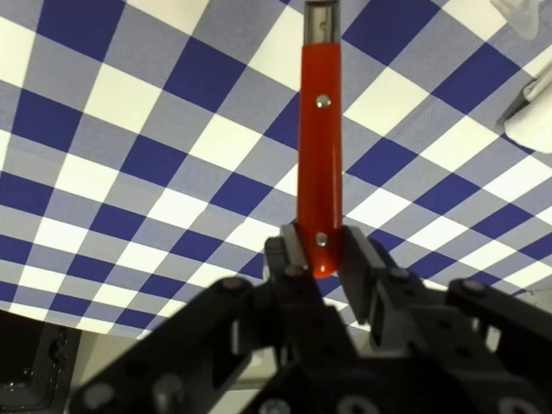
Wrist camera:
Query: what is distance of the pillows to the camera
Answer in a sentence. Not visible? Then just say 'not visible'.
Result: not visible
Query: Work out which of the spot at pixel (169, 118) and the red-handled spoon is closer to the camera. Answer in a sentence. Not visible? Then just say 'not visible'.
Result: Weighing the spot at pixel (169, 118) against the red-handled spoon for camera distance, the nearer is the red-handled spoon.
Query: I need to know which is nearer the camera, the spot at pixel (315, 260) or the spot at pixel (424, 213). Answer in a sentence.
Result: Looking at the spot at pixel (315, 260) and the spot at pixel (424, 213), what sits nearer the lens is the spot at pixel (315, 260).
